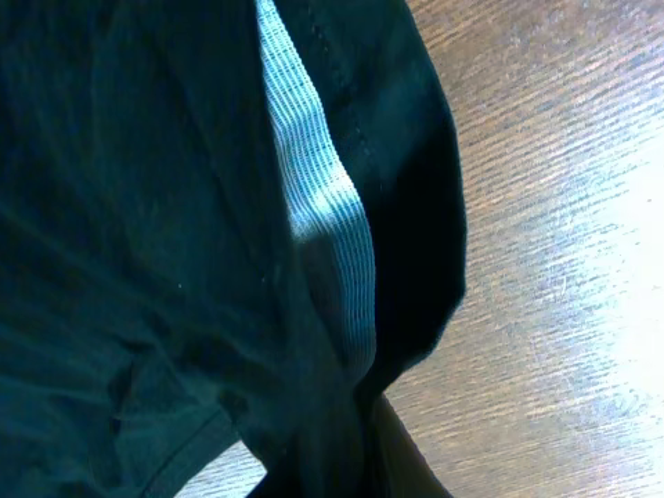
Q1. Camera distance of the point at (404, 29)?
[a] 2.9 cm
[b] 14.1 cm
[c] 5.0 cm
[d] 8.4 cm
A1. b

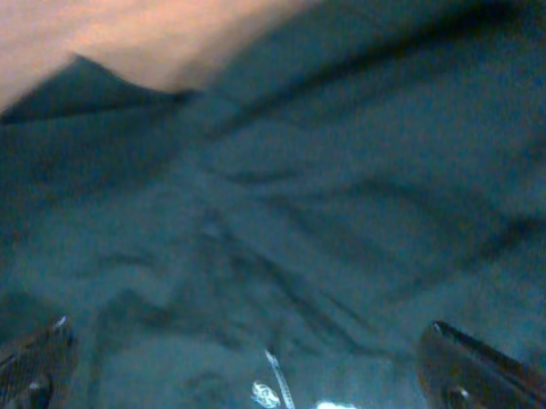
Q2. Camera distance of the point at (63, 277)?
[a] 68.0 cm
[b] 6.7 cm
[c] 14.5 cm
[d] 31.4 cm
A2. d

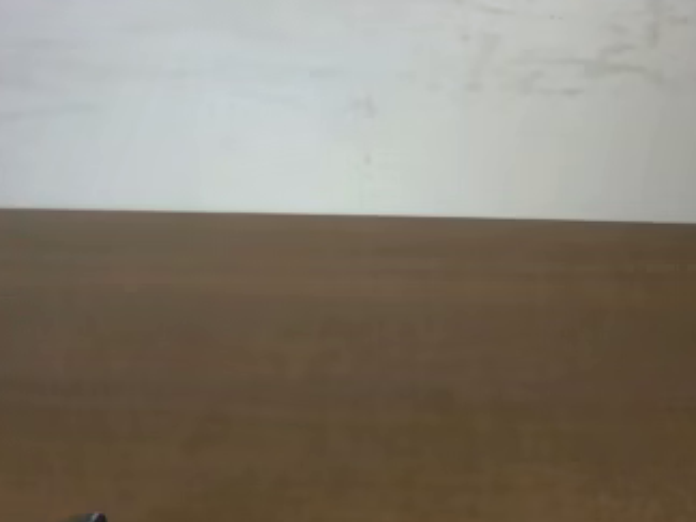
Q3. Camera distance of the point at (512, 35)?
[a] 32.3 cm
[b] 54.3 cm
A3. b

